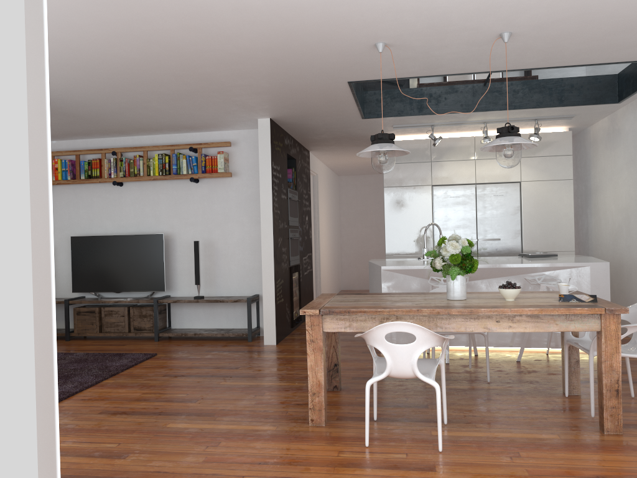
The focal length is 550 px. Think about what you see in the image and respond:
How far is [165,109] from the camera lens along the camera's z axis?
18.2 ft

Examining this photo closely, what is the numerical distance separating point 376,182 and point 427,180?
15.5ft

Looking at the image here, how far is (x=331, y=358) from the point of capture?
423cm

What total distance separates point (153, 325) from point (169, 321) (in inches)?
11.9

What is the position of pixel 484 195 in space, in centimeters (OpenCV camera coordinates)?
(217, -56, 721)

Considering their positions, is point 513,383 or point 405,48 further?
point 513,383

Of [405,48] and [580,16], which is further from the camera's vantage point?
[405,48]

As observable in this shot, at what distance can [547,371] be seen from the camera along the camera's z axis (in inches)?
182

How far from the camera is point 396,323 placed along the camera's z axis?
299 cm

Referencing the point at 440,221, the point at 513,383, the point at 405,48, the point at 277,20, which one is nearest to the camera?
the point at 277,20

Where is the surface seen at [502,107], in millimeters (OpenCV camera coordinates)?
(1991, -1419, 5976)

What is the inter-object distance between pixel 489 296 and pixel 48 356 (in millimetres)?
2946

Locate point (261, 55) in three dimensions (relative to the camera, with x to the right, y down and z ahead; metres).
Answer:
(-0.41, -1.33, 3.99)

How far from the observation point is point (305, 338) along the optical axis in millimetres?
6460

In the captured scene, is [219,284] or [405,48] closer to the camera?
[405,48]

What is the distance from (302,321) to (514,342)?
10.1 feet

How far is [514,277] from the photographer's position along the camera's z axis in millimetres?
5361

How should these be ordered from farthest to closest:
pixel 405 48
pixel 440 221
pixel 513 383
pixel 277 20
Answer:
pixel 440 221
pixel 513 383
pixel 405 48
pixel 277 20

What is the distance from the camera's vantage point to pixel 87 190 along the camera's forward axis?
23.1 feet

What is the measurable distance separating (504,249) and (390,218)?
153cm

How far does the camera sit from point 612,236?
642cm

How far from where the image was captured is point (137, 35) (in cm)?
354

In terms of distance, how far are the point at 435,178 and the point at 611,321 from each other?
14.2ft
